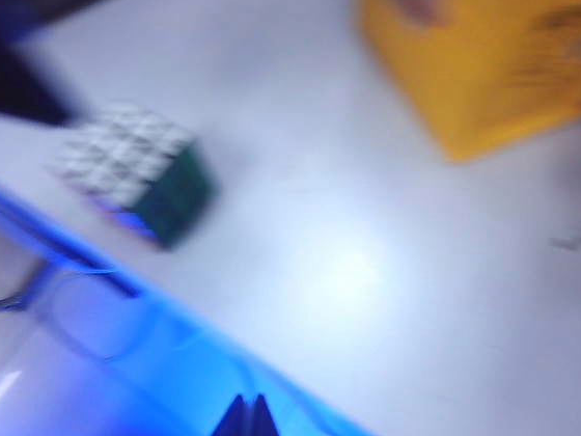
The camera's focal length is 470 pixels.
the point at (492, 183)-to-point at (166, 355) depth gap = 73 cm
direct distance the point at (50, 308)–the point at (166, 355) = 33 cm
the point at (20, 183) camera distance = 34 cm
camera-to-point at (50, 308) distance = 113 cm
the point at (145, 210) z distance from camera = 26 cm
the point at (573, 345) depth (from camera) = 25 cm
